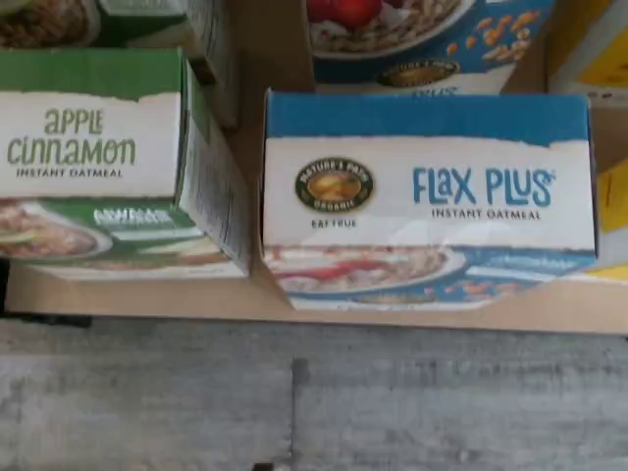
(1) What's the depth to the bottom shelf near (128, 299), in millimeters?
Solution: Approx. 419 mm
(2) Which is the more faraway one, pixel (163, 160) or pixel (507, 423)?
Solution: Pixel (507, 423)
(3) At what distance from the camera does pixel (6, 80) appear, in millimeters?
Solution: Approx. 231 mm
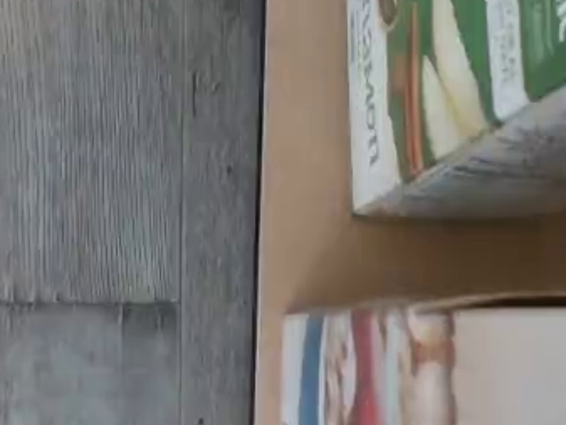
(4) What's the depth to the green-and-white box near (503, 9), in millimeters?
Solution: Approx. 170 mm
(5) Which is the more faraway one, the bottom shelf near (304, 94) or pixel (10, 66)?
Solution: Pixel (10, 66)
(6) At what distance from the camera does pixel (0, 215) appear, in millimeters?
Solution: Approx. 398 mm
